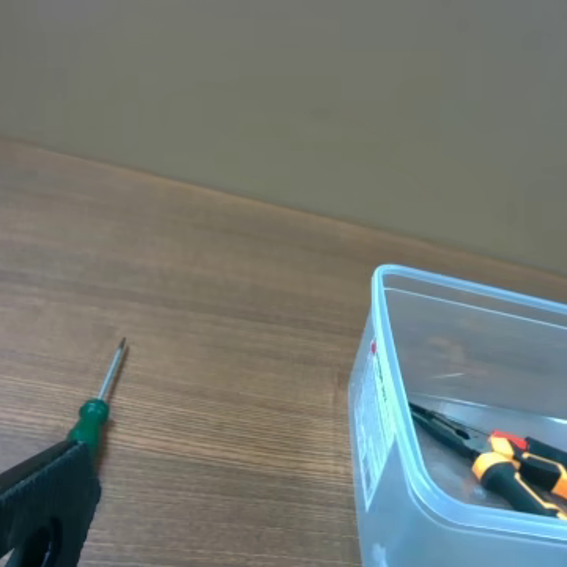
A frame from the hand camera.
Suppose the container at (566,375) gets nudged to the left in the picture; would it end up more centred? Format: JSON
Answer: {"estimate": "yes"}
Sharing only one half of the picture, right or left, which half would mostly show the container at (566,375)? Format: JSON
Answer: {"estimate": "right"}
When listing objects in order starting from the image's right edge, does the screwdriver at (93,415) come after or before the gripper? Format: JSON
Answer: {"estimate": "after"}
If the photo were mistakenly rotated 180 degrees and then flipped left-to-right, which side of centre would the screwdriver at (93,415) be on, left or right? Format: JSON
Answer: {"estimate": "left"}
